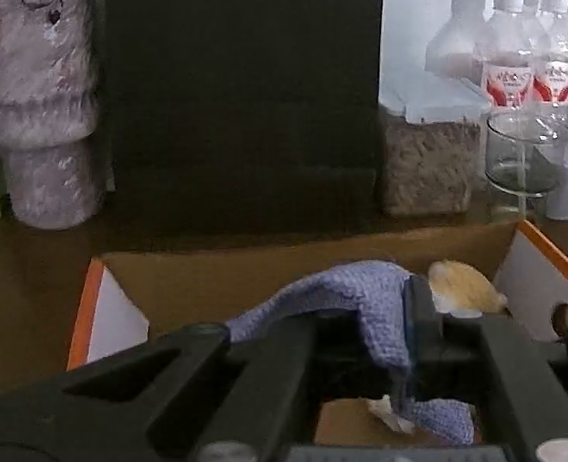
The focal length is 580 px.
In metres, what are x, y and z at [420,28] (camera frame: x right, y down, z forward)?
(0.149, -0.225, 0.604)

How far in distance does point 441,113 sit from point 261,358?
0.486 m

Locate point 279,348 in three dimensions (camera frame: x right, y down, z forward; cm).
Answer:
(-0.1, 1.9, 9.5)

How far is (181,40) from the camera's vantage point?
49.3 centimetres

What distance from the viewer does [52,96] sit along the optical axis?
0.500 m

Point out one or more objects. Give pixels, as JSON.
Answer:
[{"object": "water bottles", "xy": [546, 73]}]

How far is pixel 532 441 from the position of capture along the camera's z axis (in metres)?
0.061

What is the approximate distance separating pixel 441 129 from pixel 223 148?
21.1 cm

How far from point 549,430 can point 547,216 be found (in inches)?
22.59

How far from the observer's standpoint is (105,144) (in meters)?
0.594

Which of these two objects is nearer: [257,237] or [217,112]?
[217,112]

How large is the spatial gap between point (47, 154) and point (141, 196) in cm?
10.5

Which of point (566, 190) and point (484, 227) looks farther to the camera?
point (566, 190)

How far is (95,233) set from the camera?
571mm

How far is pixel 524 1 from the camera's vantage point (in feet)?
1.848

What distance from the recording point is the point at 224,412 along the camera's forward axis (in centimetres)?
7.4

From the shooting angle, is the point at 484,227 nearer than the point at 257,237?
Yes

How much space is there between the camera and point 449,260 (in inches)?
17.38
